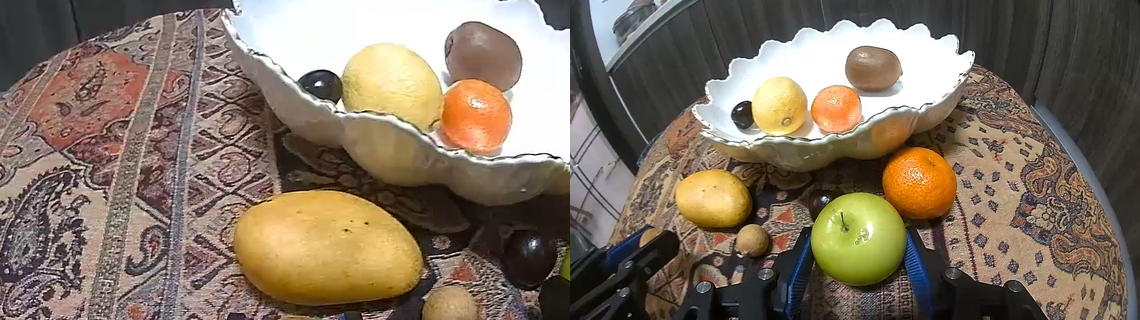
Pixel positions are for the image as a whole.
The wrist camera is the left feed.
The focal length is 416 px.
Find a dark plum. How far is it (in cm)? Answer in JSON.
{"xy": [320, 83], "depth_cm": 21.1}
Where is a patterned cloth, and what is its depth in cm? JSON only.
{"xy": [63, 200], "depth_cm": 19.9}
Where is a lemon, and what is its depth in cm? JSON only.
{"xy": [391, 85], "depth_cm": 20.0}
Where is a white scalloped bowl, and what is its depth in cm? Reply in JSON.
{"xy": [554, 166], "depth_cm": 14.2}
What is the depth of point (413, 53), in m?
0.209
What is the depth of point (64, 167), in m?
0.219
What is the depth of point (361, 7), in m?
0.327
